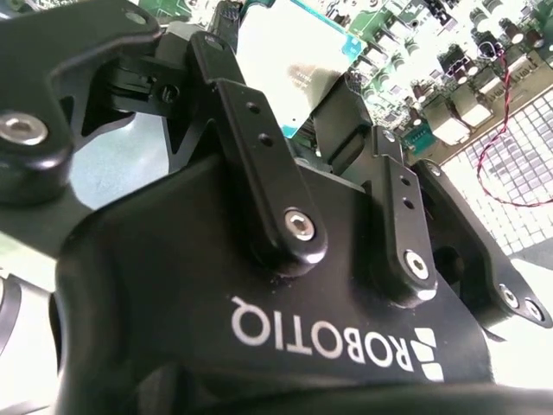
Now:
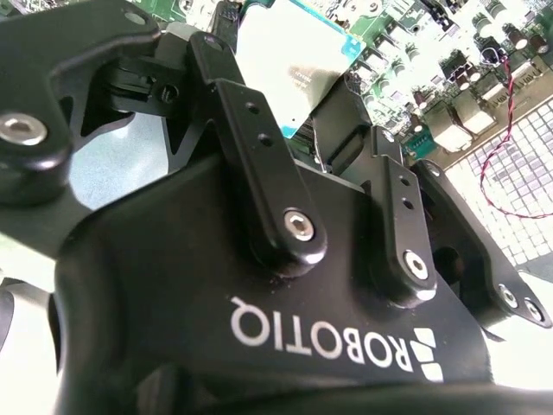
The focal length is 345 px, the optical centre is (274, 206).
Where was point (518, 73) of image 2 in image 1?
[514, 67]
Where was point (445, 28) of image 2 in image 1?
[443, 23]
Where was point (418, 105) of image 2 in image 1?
[417, 98]
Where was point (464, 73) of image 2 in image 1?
[462, 68]
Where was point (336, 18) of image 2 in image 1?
[337, 13]
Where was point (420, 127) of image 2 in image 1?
[419, 121]
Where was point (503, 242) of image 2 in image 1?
[500, 231]
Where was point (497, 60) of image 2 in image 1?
[494, 54]
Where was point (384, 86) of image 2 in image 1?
[384, 81]
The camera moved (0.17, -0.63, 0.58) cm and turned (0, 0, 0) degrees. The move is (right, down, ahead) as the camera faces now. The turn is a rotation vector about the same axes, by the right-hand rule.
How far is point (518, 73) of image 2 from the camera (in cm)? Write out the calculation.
Match in image 1: (514, 67)
Lens distortion: small
With the camera's turn undone = (514, 67) rotated by (0, 0, 0) degrees = (514, 67)
Disparity in y = 67 - 73 = -6 px, too small to triangulate
Estimated depth ≈ 21.9 cm
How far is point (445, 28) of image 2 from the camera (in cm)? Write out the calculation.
Match in image 1: (443, 23)
Lens distortion: small
With the camera's turn undone = (443, 23) rotated by (0, 0, 0) degrees = (443, 23)
Disparity in y = 23 - 28 = -5 px, too small to triangulate
Estimated depth ≈ 19.9 cm
